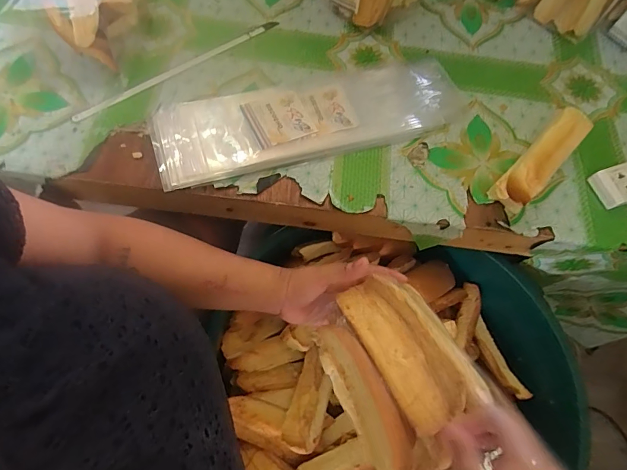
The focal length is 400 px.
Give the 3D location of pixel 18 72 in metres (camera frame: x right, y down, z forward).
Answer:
(-0.370, -0.204, 0.476)

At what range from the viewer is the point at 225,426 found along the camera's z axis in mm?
247

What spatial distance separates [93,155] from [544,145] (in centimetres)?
50.9

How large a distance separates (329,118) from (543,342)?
1.344 ft

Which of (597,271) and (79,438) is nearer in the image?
(79,438)

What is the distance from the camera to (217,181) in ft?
1.464

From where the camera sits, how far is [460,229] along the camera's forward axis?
470 millimetres

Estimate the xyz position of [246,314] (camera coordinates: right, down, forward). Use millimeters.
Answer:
(-87, 103, 516)

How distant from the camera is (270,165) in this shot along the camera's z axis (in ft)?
1.515

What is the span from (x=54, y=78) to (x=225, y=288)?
1.138 feet

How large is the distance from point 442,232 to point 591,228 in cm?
16.7

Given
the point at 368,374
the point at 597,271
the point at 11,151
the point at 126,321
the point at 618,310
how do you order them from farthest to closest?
the point at 618,310 → the point at 597,271 → the point at 11,151 → the point at 368,374 → the point at 126,321

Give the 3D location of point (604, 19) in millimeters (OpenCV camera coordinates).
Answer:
(402, -300, 595)

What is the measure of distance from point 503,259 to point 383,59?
1.014ft

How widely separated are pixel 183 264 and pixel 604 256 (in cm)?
48.5

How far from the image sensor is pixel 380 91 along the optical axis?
528 millimetres

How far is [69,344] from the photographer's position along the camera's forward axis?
0.185 m

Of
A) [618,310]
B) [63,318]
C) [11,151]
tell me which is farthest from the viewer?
[618,310]

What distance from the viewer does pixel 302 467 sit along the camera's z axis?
0.457 meters

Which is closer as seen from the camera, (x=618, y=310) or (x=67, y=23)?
(x=67, y=23)

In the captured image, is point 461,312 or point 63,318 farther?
point 461,312

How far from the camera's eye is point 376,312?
401 mm

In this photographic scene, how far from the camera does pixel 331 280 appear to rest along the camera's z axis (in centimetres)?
40.8
